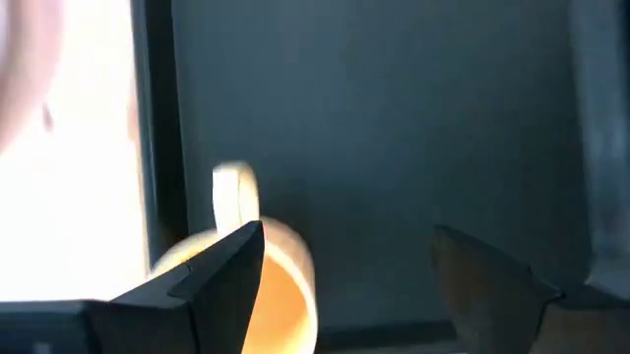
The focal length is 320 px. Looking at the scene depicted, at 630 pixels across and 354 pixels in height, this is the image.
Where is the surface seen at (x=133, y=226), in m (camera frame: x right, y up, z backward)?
(-0.139, -0.035, -0.239)

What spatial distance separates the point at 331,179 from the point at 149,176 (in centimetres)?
13.2

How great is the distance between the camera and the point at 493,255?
0.079 meters

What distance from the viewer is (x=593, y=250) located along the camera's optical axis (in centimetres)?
24.6

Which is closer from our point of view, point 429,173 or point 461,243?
point 461,243

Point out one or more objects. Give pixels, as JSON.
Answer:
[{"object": "mug", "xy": [281, 289]}]

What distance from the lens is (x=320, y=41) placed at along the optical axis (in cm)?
24.5

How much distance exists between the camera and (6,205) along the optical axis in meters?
0.236

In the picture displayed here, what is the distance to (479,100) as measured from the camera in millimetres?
243

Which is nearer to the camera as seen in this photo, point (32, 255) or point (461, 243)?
point (461, 243)

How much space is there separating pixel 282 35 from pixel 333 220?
147 mm

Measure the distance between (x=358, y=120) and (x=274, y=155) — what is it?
2.74 inches

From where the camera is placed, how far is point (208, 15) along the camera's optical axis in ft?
0.796

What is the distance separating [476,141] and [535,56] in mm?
81

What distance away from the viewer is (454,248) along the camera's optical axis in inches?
3.46

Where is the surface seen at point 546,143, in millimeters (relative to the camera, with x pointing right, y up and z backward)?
(176, 29, -242)

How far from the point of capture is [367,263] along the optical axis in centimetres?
24.0
